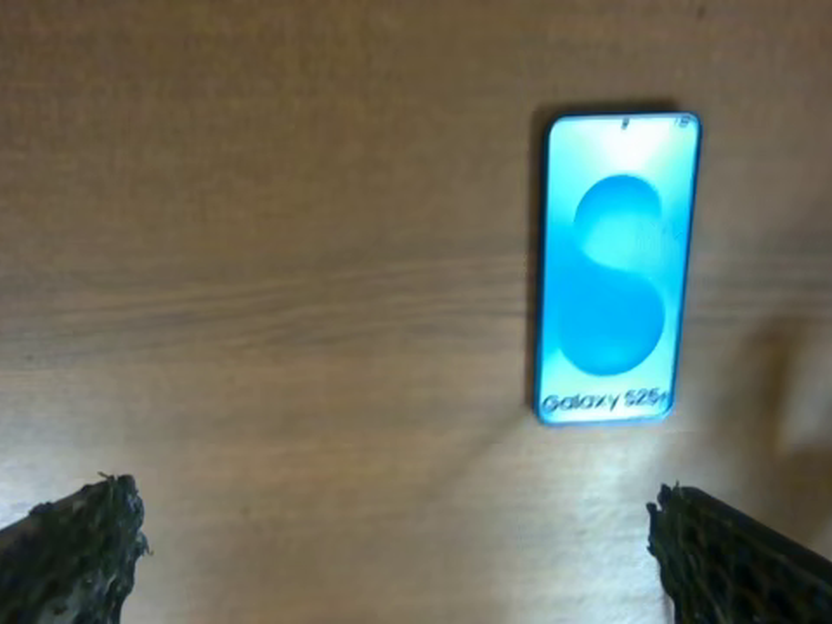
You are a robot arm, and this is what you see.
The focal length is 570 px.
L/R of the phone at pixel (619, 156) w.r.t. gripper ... Right.
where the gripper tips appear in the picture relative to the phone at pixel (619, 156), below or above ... Below.
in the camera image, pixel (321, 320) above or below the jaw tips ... Above.
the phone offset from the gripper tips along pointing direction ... 20.0 centimeters.
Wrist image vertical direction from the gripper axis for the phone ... Up.
